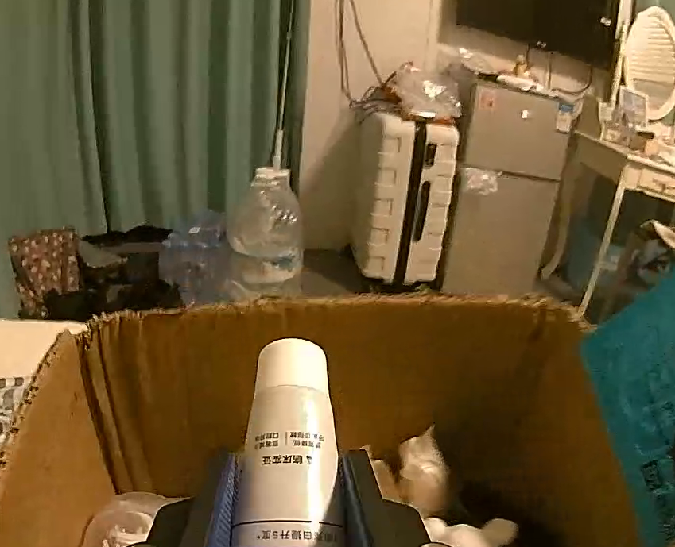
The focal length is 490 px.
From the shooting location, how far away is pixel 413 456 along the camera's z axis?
10.18 inches

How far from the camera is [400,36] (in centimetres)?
172.7

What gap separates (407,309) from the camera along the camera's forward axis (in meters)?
0.250

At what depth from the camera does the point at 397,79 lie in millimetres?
1618

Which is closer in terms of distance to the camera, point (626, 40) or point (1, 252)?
point (1, 252)

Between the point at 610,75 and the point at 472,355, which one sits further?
the point at 610,75

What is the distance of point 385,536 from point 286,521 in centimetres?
2.3

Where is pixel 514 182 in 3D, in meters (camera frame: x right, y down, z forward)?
(0.614, -0.325, 1.612)

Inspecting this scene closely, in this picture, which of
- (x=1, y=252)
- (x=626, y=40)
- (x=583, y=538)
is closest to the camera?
(x=583, y=538)

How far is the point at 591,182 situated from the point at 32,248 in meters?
2.111

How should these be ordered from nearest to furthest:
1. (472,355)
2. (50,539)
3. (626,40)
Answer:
1. (50,539)
2. (472,355)
3. (626,40)

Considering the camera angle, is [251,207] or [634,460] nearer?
[634,460]

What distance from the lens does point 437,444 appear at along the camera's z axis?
28.5cm

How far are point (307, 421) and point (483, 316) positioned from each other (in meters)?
0.171

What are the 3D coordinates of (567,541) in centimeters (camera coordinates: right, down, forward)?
(12.8, 13.7, 21.3)

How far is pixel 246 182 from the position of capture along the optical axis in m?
1.993

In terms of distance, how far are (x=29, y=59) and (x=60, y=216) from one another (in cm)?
65.9

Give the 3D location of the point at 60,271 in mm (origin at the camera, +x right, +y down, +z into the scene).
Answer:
(-928, -31, 1471)

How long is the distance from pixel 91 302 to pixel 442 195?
3.850 feet

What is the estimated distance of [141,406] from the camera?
235 millimetres

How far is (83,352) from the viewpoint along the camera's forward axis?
0.211 meters

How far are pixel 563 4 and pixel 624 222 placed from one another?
0.905 metres

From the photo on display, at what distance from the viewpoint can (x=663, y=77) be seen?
173.3cm
